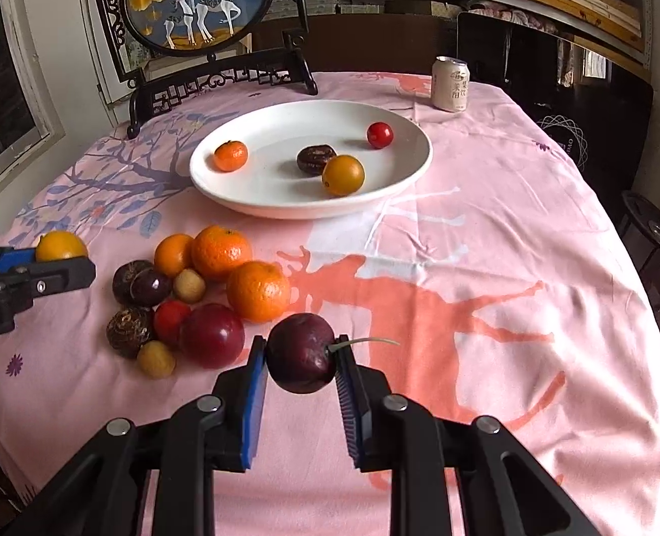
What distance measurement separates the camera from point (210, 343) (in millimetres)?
159

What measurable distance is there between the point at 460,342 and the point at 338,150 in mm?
254

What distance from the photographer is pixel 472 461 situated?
0.064 m

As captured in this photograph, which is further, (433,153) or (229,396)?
(433,153)

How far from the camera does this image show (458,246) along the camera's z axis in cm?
23.4

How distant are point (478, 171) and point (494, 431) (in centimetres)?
30.9

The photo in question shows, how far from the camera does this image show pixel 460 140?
355 millimetres

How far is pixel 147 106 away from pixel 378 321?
64.3cm

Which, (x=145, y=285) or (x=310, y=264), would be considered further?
(x=310, y=264)

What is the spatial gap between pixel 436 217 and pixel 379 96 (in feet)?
1.164

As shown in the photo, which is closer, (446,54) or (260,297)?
(260,297)

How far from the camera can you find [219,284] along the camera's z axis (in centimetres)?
22.1

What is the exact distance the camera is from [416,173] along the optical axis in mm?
248

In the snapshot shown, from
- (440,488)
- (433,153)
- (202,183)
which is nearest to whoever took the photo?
(440,488)

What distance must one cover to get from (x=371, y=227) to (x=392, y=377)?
130 millimetres

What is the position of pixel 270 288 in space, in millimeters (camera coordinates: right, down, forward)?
(-35, 12, 180)

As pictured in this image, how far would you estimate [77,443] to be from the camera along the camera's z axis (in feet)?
0.415

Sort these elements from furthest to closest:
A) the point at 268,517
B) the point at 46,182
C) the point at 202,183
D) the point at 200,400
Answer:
the point at 46,182 > the point at 202,183 > the point at 268,517 > the point at 200,400

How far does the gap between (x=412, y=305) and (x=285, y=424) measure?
0.110 meters

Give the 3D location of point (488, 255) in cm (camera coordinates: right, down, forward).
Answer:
(12.7, -1.0, 22.5)

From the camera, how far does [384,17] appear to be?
87.8cm

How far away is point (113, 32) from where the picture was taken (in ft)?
1.196

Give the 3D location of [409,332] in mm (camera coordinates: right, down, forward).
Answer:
(50, 40, 188)
